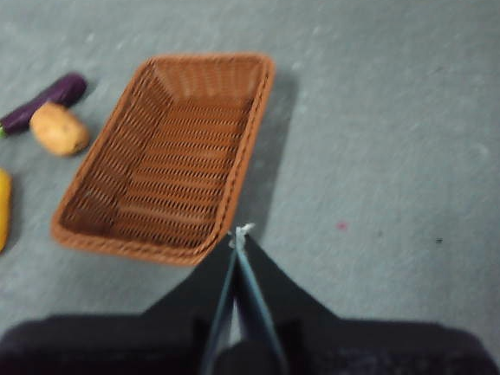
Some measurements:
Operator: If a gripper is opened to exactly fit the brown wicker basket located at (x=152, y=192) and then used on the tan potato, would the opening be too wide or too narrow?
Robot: too wide
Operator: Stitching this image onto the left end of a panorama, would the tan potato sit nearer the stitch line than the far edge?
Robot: no
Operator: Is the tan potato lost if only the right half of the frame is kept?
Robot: yes
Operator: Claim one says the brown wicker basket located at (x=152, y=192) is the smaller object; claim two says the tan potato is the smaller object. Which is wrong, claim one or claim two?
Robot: claim one
